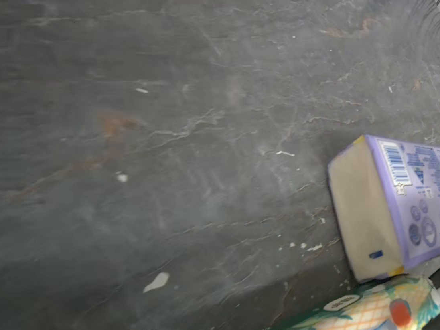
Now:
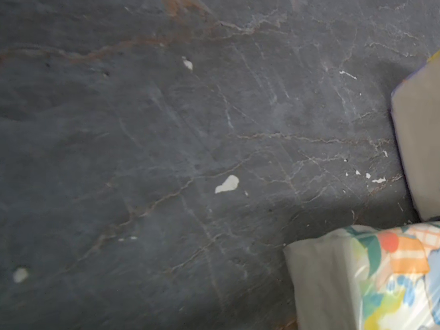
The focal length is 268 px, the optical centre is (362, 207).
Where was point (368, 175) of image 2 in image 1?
[303, 245]
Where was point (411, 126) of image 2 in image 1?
[344, 196]
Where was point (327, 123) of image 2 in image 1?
[262, 204]
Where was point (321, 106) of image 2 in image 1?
[256, 189]
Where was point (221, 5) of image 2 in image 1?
[158, 116]
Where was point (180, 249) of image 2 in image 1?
out of view
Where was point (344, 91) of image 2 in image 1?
[280, 169]
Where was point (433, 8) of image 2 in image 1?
[378, 71]
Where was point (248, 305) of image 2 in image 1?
out of view
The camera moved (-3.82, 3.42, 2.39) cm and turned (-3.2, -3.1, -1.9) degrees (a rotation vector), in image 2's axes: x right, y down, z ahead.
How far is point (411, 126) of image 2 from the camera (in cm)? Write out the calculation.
Match in image 1: (344, 196)
Lens distortion: small, but non-square pixels can throw off triangulation
Depth ≈ 19.6 cm
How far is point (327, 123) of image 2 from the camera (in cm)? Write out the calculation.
Match in image 1: (262, 204)
Lens distortion: small, but non-square pixels can throw off triangulation
Depth ≈ 16.8 cm
